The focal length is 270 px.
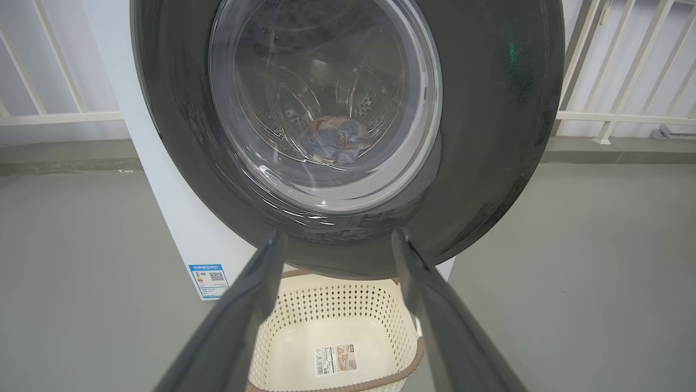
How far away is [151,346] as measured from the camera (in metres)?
0.510

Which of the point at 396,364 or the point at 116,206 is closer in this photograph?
the point at 396,364

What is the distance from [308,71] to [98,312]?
68.9 centimetres

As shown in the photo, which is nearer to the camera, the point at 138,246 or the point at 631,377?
the point at 631,377

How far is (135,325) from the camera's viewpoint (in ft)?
1.784

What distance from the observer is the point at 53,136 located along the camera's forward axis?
3.722 feet

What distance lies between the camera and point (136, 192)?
0.973m

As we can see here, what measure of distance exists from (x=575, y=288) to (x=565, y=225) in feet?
0.925

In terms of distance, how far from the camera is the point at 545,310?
574mm

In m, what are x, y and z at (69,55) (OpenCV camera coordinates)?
(-1.042, -0.506, 0.940)

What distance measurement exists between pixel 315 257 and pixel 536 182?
1.058 metres

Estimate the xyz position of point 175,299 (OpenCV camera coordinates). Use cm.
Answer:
(-39.1, 25.2, 60.2)

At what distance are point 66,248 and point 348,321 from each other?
83.1 centimetres

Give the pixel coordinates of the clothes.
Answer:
[334, 141]

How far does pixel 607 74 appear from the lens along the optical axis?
1.079m

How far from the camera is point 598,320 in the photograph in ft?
1.798

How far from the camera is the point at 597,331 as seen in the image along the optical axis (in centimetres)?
52.6

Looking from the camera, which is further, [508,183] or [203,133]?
[203,133]
